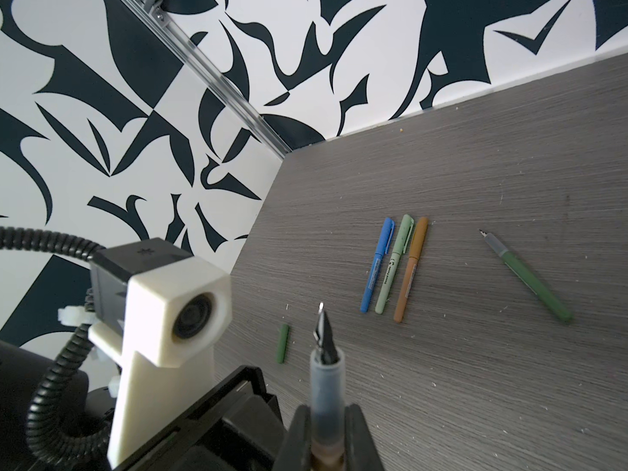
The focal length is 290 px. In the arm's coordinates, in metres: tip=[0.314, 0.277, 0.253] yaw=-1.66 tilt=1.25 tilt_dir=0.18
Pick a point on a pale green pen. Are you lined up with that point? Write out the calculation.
Pale green pen: pixel (408, 225)
Spot straight below the gripper: (505, 470)
Offset right in the image ≈ -0.025 m
Offset up in the image ≈ 0.267 m
Image right, in the arm's axes = (cos(yaw), sin(yaw)) = (cos(-1.66), sin(-1.66)) = (-0.089, -0.996)
Image up, in the arm's axes = (-sin(yaw), cos(yaw)) = (0.996, -0.089)
Move = offset right × image right + offset up × image up = -0.025 × (-0.089, -0.996) + 0.267 × (0.996, -0.089) = (0.268, 0.001) m
Goal = tip + move = (0.314, 0.277) + (0.268, 0.001) = (0.582, 0.278) m
Distance to move = √(0.268² + 0.001²) = 0.268 m
Lined up (within 0.02 m)? 0.268 ≥ 0.02, so no
